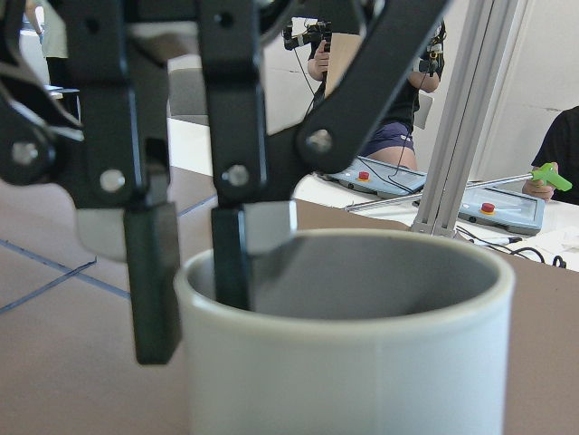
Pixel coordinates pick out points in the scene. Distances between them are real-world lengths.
Euclidean distance the point at 501,123 to the point at 238,300: 100.5 inches
camera distance difference the point at 501,123 vs the point at 119,379: 75.5 inches
lens-to-point at 561,230 distance: 40.6 inches
camera range to the point at 139,82: 4.0 inches
range the point at 139,82 to the point at 119,379: 14.4 inches
the point at 440,355 distance to camera: 3.2 inches
Euclidean the point at 440,355–the point at 561,230: 45.2 inches
